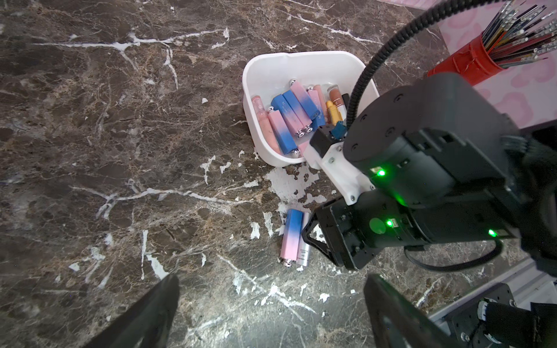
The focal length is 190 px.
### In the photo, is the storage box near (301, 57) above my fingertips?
yes

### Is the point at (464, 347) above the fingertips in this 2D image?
no

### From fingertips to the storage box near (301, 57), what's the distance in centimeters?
~32.8 cm

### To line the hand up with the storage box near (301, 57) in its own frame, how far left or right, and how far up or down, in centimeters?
right: 4.9 cm / up: 10.3 cm

